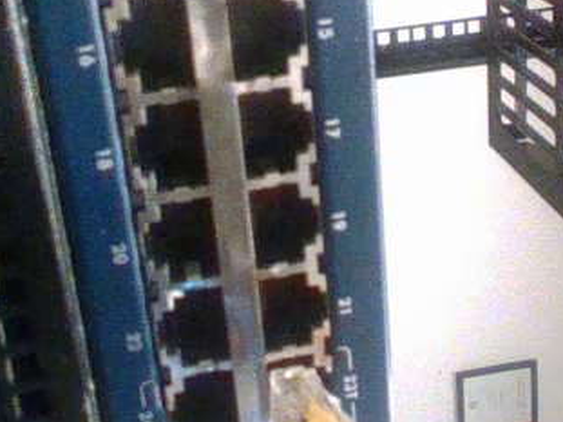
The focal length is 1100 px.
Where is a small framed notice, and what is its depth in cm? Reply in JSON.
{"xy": [495, 395], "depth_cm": 398.7}
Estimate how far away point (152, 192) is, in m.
0.147
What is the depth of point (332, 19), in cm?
14.3
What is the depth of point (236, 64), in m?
0.143
